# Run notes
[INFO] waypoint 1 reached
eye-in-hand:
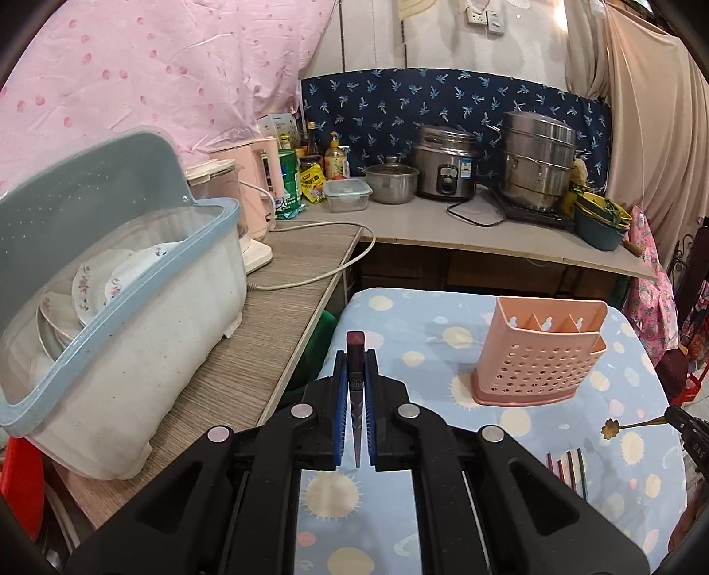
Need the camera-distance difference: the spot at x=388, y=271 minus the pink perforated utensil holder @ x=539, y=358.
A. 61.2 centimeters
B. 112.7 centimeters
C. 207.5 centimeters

A

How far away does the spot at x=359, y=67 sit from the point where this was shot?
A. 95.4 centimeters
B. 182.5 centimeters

A

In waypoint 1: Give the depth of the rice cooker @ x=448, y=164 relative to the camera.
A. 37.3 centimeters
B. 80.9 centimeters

B

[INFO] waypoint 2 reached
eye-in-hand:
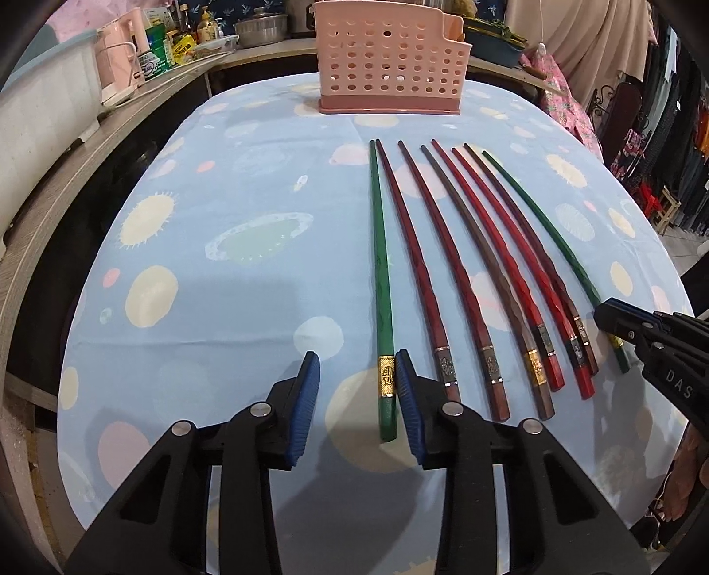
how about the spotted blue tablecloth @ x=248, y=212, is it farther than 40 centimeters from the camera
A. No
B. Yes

A

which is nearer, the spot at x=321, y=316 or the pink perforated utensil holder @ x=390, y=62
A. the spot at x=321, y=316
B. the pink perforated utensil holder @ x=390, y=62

A

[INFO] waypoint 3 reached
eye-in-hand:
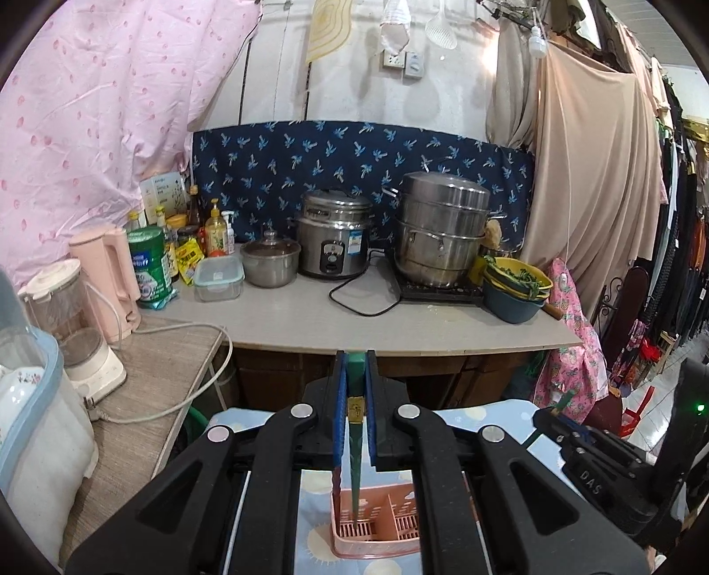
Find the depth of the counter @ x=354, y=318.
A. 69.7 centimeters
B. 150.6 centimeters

A

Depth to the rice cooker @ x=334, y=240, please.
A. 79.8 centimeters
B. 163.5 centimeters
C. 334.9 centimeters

A

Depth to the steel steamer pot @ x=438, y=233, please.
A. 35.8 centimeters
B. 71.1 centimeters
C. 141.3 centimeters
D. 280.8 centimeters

B

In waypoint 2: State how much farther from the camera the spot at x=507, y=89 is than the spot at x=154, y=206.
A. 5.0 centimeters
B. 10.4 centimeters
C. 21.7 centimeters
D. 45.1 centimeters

D

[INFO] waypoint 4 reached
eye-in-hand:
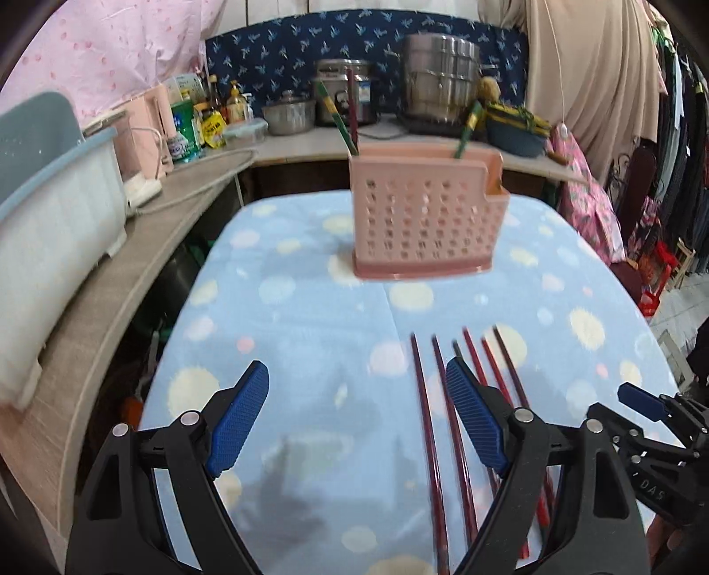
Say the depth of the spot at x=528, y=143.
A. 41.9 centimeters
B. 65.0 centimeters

B

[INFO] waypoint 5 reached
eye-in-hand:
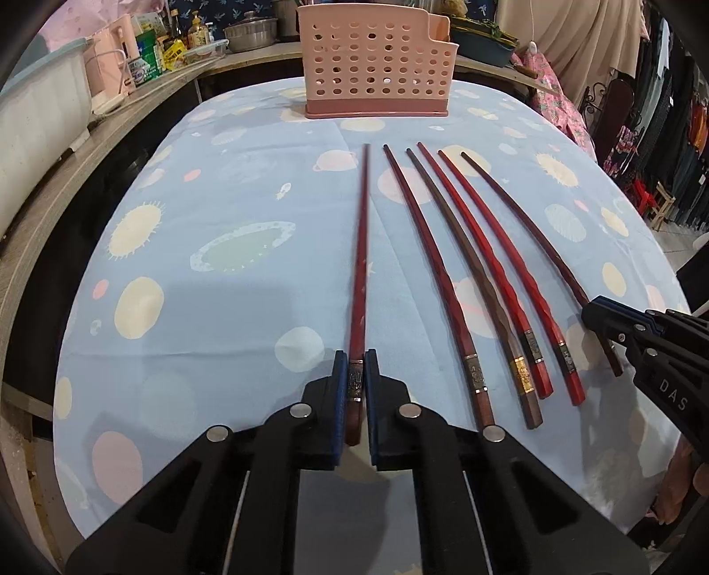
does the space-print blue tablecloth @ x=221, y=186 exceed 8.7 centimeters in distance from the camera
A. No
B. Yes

B

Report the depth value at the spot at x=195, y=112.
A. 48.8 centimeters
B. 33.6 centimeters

B

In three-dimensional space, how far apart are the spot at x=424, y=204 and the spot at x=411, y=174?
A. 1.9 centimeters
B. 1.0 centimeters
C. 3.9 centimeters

C

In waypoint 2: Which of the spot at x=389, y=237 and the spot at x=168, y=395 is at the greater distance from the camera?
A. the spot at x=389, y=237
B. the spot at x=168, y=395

A

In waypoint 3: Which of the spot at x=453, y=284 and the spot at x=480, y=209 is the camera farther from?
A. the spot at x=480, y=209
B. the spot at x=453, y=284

B

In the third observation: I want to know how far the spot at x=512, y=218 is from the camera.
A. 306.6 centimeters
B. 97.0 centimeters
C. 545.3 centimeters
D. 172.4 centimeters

B

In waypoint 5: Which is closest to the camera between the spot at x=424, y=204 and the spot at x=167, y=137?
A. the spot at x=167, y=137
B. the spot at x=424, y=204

B

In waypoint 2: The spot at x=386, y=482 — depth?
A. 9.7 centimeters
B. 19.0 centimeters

A

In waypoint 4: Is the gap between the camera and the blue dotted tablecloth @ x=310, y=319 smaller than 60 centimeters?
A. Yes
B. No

A

